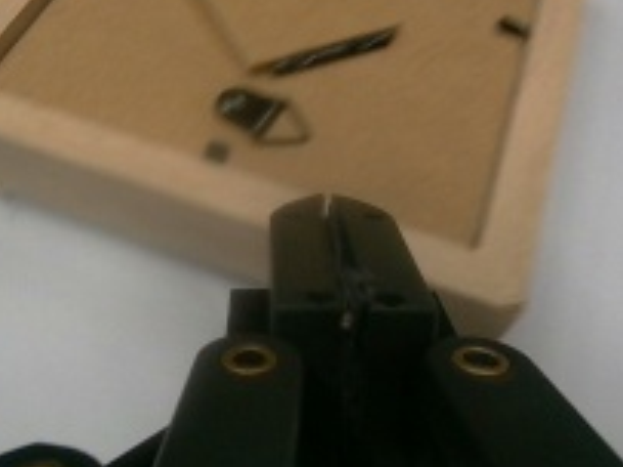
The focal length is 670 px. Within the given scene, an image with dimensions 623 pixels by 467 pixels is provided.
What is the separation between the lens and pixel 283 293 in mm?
78

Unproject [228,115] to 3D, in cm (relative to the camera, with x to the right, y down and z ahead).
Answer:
(-1.8, -2.6, 14.3)

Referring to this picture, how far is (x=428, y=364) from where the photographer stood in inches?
2.83

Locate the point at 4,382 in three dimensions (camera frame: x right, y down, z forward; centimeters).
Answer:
(-6.0, 2.9, 12.5)

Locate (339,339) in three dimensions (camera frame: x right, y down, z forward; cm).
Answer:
(0.3, 1.2, 7.5)

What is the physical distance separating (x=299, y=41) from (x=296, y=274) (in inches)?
3.39

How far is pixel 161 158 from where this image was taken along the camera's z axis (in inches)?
5.13

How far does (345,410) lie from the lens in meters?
0.077

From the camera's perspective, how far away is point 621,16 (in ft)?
0.630

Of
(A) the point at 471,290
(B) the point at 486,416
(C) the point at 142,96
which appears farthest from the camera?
(C) the point at 142,96

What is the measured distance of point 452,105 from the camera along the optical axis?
14.8 cm

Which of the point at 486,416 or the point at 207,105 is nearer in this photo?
the point at 486,416

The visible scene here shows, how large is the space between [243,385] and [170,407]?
0.221 feet

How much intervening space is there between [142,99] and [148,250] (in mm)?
33

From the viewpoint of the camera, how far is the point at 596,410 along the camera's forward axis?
13.4 centimetres

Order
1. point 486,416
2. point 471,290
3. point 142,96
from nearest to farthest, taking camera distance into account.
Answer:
1. point 486,416
2. point 471,290
3. point 142,96

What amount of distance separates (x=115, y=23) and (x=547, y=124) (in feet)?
0.327

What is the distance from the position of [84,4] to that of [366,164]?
0.080 meters

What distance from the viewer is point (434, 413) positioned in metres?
0.069

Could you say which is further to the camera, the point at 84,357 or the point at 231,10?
the point at 231,10

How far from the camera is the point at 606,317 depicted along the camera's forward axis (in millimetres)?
144

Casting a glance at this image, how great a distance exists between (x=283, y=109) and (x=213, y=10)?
3.3 centimetres
